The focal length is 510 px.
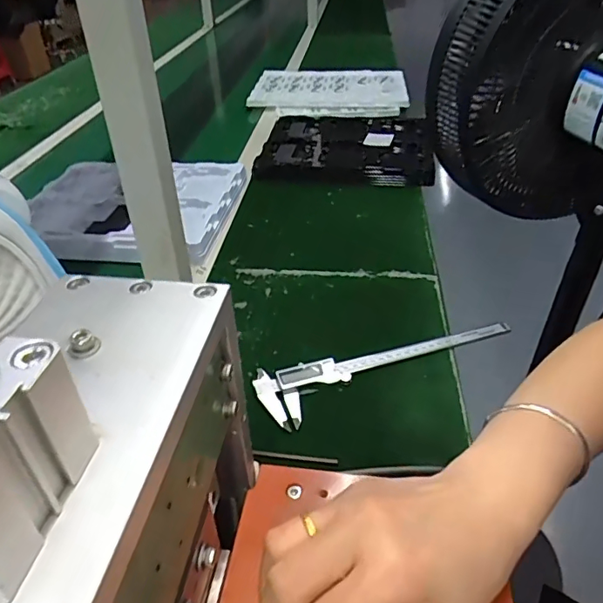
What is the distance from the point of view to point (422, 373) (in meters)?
0.53

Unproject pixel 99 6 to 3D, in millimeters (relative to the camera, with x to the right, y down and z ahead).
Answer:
(-160, -234, 408)

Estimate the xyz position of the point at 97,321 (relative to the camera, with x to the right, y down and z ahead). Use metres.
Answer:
(-0.082, 0.008, 0.208)

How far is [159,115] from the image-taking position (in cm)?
48.8

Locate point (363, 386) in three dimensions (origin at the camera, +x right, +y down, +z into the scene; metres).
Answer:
(0.061, 0.084, 0.506)

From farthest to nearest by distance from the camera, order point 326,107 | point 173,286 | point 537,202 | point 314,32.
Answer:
point 314,32, point 326,107, point 537,202, point 173,286

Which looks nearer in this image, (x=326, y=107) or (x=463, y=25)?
(x=463, y=25)

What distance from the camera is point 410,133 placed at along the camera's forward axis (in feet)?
3.32

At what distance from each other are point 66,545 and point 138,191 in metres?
0.42

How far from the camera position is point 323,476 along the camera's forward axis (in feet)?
1.00

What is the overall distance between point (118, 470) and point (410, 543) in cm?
12.3

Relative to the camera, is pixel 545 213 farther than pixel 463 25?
Yes

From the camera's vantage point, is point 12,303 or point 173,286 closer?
point 173,286

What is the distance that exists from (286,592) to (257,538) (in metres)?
0.08

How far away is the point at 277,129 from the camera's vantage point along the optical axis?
3.371 feet

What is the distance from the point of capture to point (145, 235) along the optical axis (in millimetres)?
530

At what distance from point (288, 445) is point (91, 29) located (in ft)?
1.27

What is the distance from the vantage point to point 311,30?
7.456ft

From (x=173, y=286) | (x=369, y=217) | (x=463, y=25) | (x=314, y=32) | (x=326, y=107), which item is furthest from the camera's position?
(x=314, y=32)

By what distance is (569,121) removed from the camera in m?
0.55

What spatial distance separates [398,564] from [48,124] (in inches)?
48.87

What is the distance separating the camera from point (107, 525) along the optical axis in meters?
0.14

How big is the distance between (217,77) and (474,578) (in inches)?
99.37
